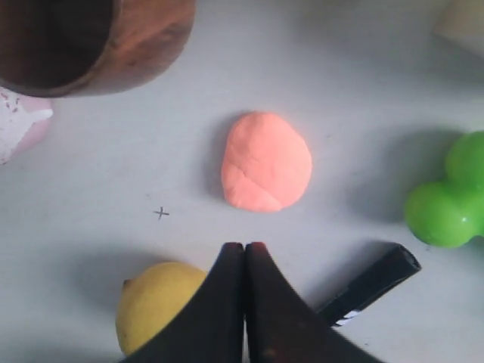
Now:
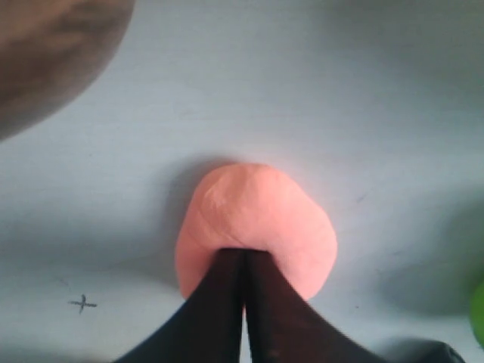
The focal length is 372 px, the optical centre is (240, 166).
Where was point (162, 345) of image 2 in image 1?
on the gripper
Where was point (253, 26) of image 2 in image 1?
[256, 35]
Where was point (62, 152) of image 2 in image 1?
[153, 112]
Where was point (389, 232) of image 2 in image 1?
[347, 159]
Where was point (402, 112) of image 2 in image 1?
[345, 80]
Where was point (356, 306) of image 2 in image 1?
[331, 214]
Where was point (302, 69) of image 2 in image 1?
[285, 58]
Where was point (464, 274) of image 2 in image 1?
[401, 189]
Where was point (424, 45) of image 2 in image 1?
[352, 41]
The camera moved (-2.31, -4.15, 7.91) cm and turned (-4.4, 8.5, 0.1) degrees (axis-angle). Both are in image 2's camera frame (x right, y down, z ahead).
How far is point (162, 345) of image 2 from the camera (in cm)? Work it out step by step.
Same point in image 1: it moves with the camera, so can't triangulate
Depth by eye ≈ 6.5 cm
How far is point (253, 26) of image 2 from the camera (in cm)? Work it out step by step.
Same point in image 1: (256, 35)
Lens distortion: small
Corrected for the turn = (256, 35) rotated by (4.4, -8.5, -0.1) degrees = (200, 1)
Disparity in x = 200 − 253 = -53 px
Pixels from centre = 200 − 240 = -40 px
Depth = (focal length × move right − pixels from centre × move ahead) / disparity = (372 × (-2.31) − (-40) × 7.91) / (-53) = (-859.32 − (-316.4)) / (-53) = -542.92 / (-53) = 10.2 cm
